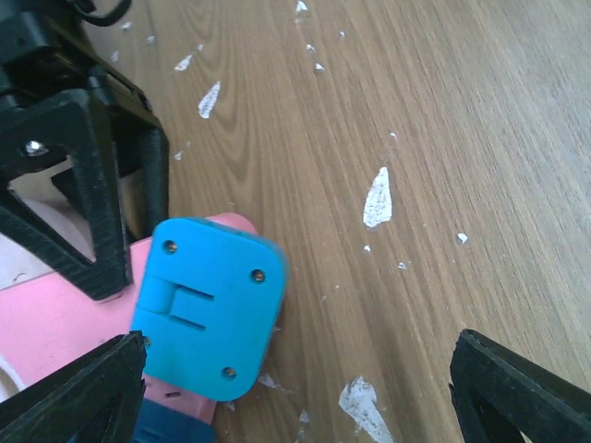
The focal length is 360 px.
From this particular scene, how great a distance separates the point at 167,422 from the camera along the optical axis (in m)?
0.15

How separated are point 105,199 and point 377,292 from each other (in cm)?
12.2

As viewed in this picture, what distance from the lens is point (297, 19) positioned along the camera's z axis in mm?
198

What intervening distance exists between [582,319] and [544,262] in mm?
25

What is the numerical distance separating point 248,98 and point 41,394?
0.17 metres

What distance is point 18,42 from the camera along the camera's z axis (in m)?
0.12

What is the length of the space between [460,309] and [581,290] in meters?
0.04

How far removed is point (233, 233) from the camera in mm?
135

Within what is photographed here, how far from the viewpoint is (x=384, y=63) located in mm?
177

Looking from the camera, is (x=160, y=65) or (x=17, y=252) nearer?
(x=17, y=252)

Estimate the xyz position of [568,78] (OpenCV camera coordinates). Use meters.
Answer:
(0.113, -0.060, 0.148)

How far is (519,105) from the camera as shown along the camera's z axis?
0.504 feet

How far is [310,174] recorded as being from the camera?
18.6cm

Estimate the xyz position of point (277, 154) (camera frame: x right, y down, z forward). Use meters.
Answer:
(-0.009, -0.038, 0.194)

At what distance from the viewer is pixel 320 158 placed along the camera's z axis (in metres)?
0.18

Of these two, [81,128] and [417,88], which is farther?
[417,88]

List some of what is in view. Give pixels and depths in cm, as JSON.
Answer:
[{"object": "worktop", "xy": [443, 138], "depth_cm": 16.4}, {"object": "plug", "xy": [208, 309], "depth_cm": 13.6}]
